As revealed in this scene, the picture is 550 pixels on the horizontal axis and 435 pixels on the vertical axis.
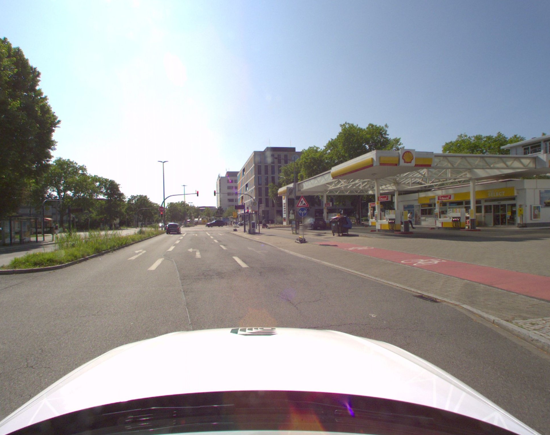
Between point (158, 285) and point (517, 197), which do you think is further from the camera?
point (517, 197)

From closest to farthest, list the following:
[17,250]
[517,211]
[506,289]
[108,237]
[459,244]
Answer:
1. [506,289]
2. [459,244]
3. [108,237]
4. [17,250]
5. [517,211]

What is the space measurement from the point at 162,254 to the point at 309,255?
22.8 feet

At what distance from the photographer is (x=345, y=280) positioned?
7.36m

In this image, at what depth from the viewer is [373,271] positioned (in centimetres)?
860

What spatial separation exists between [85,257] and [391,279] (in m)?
11.2

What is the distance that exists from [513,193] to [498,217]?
2.97 metres

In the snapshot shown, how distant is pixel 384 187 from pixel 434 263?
119 feet

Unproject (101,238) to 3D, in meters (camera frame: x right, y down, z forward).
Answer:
(-9.76, 1.15, 14.56)

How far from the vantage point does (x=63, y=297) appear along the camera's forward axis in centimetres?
527

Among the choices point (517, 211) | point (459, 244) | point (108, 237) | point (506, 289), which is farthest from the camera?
point (517, 211)

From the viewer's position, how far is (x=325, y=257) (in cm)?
1190

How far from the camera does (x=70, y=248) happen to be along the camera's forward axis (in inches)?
460

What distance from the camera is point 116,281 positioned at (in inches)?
266

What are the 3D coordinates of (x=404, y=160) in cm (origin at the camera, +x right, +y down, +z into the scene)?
(889, -392, 2043)

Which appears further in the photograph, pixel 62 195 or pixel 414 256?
pixel 62 195

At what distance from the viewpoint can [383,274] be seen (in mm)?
8067

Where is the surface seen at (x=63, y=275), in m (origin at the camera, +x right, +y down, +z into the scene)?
(-6.26, 1.67, 7.55)

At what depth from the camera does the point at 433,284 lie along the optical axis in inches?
269

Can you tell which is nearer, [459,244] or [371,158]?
[459,244]

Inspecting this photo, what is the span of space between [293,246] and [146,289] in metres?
11.4

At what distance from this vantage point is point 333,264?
33.0ft

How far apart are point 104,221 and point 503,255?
86.1m
